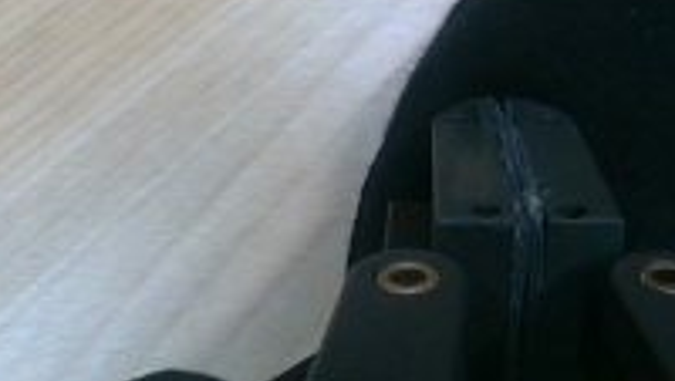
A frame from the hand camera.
Which lies at the greater depth: point (241, 150) or point (575, 244)? Answer: point (241, 150)
Which lies at the greater depth: point (325, 251) or point (467, 170)? Answer: point (325, 251)
Along the viewing direction, how far away is point (389, 332) in mm? Just the number. Answer: 65
Check: point (406, 315) nearer than 30 mm to camera? (Y/N) Answer: N.
i need the depth for point (585, 247)
(in mm) Just the number. Answer: 74
How far does point (467, 170) sit from point (241, 150) in mm? Just the number. Answer: 45
